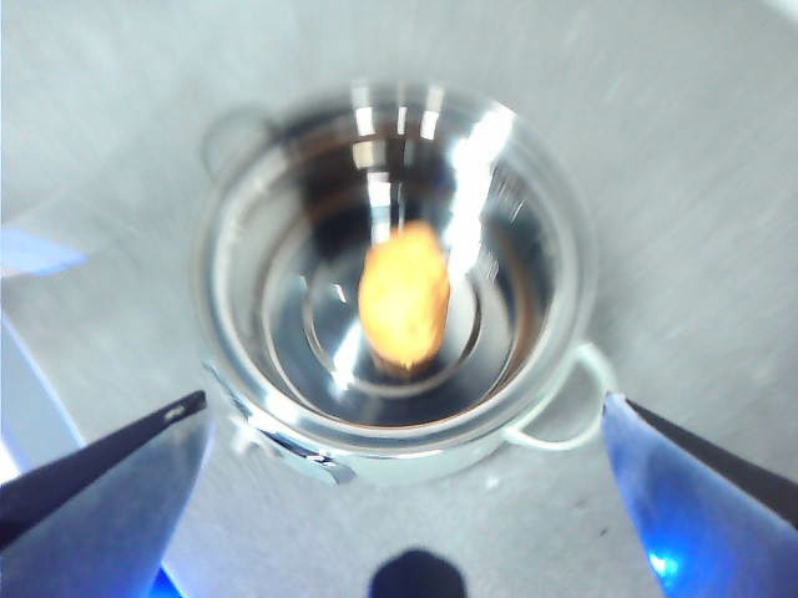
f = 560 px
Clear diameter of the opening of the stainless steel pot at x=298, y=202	21.5 centimetres
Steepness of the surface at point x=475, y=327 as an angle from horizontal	22°
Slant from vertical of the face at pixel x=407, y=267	88°
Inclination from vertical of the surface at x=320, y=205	21°
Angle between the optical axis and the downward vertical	21°
